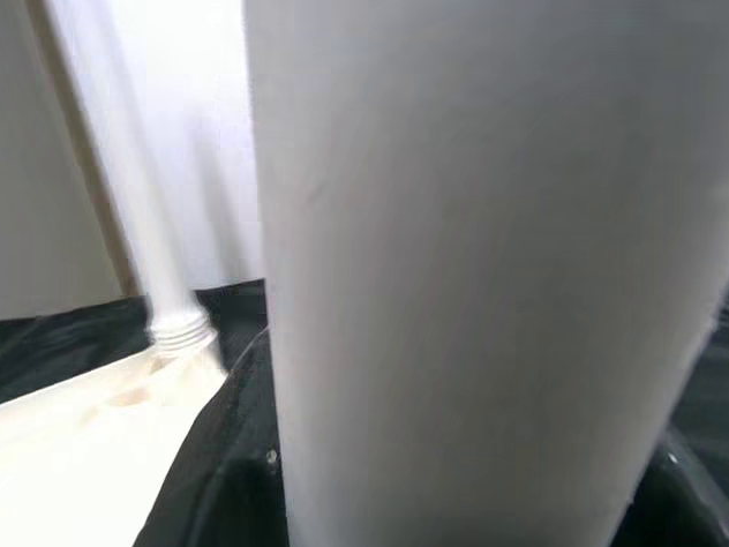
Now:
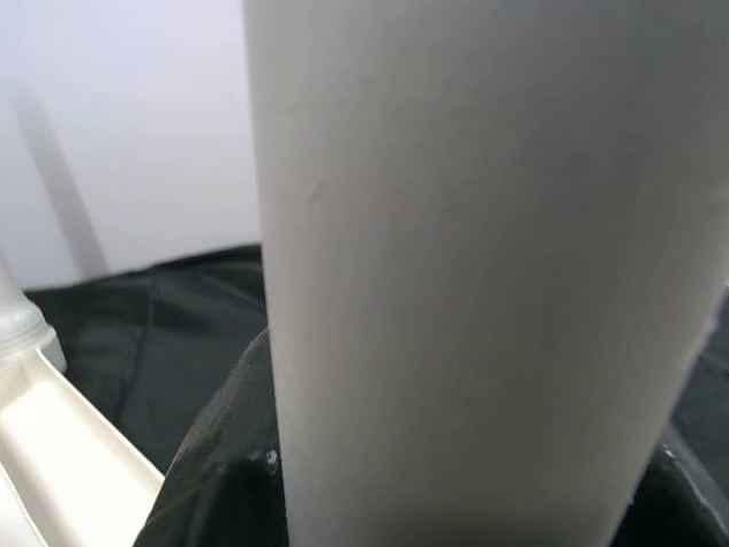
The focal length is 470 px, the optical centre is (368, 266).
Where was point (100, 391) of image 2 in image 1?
hidden
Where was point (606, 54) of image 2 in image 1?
out of view
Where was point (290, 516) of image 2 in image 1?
moved
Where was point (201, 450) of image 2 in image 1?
on the gripper
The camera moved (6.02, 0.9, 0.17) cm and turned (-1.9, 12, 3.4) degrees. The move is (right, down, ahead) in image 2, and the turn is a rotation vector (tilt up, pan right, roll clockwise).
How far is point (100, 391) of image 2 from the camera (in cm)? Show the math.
In image 1: hidden, so can't triangulate
Depth ≈ 37.9 cm
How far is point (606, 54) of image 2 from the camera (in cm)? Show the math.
In image 1: out of view, so can't triangulate
Depth ≈ 3.9 cm
